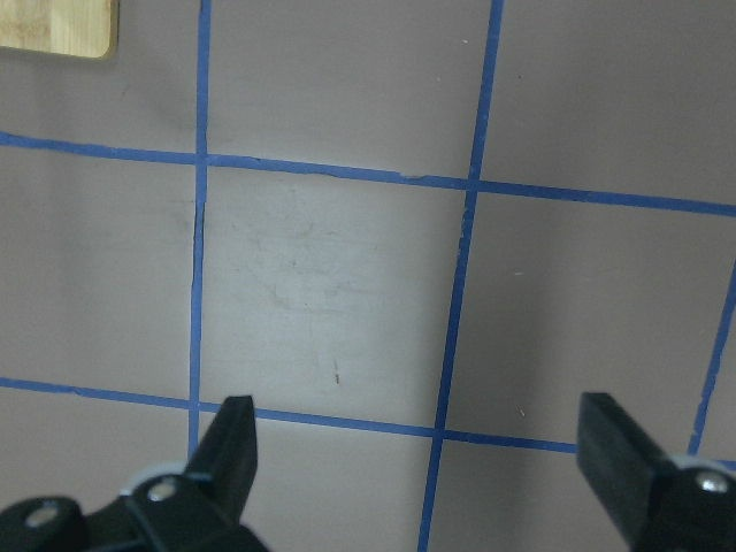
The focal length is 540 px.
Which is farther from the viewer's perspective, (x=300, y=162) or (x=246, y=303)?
(x=246, y=303)

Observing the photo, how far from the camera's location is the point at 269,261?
488mm

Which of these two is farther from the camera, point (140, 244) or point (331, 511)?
point (331, 511)

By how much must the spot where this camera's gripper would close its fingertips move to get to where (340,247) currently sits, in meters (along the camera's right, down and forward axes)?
(-0.044, -0.062, 0.323)

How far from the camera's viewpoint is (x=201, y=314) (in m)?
0.503

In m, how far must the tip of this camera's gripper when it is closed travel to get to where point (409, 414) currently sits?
0.367

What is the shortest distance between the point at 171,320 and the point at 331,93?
255mm

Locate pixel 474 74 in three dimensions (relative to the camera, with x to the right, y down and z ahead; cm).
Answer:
(8.0, -16.5, 44.4)

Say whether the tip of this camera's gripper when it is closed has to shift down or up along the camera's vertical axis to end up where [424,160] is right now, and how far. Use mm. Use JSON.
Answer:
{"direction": "up", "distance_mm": 136}

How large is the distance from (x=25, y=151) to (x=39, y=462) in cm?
31.2

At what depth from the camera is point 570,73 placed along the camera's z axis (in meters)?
0.440

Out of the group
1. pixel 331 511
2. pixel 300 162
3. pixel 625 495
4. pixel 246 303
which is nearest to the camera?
pixel 625 495

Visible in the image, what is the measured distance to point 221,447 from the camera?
116 mm

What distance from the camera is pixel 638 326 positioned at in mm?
482

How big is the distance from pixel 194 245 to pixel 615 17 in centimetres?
40.4

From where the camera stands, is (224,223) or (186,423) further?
(186,423)

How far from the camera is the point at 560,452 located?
51.3cm

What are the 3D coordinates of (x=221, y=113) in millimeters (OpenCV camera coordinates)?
(-134, -139, 463)

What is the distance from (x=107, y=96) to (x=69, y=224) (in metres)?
0.122

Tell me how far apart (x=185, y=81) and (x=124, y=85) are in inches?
2.13

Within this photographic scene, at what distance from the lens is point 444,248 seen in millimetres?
477

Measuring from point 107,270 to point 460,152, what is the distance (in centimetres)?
33.9

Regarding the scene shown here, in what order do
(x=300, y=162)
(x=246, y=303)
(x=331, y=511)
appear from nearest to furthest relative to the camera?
(x=300, y=162) < (x=246, y=303) < (x=331, y=511)

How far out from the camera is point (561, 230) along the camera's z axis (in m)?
0.468

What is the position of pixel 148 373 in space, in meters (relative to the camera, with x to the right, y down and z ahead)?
(-0.220, 0.096, 0.519)

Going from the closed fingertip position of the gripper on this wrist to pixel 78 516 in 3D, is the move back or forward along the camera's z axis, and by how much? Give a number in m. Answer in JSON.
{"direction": "back", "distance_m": 0.062}

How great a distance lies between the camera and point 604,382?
49.5 cm
